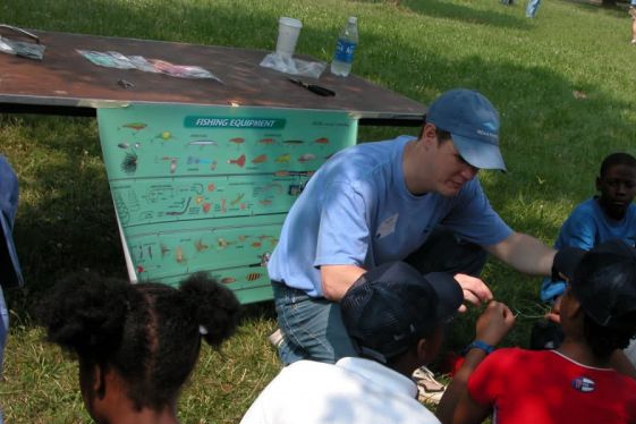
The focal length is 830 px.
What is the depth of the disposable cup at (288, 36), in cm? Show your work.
Opposite edges: (292, 17), (283, 56)
Actual span ≈ 24.6 cm
Apparent span = √((292 − 283)² + (56 − 17)²) = 40 px
Distance = focal length × actual span / apparent span = 830 × 24.6 / 40 = 510.4 cm
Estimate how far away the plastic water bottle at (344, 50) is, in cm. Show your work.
Opposite edges: (354, 16), (338, 76)
Actual span ≈ 39.2 cm
Apparent span = √((354 − 338)² + (76 − 16)²) = 62 px
Distance = focal length × actual span / apparent span = 830 × 39.2 / 62 = 524.8 cm
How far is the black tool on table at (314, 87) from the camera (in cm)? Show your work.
Opposite edges: (287, 79), (335, 95)
Actual span ≈ 28.3 cm
Apparent span = √((335 − 287)² + (95 − 79)²) = 51 px
Distance = focal length × actual span / apparent span = 830 × 28.3 / 51 = 460.6 cm
